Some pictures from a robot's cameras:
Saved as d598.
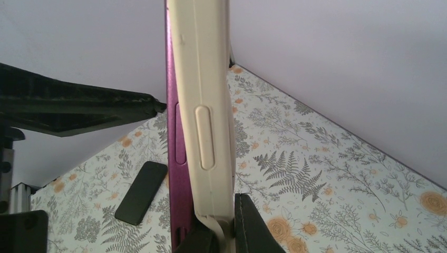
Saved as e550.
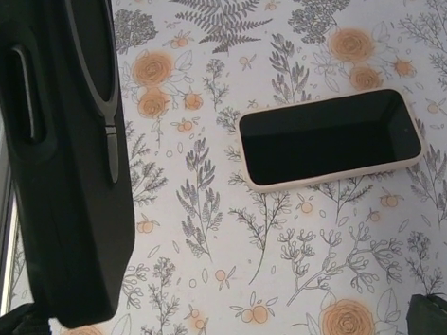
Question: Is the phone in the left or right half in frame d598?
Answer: left

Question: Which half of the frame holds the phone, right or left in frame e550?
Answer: right

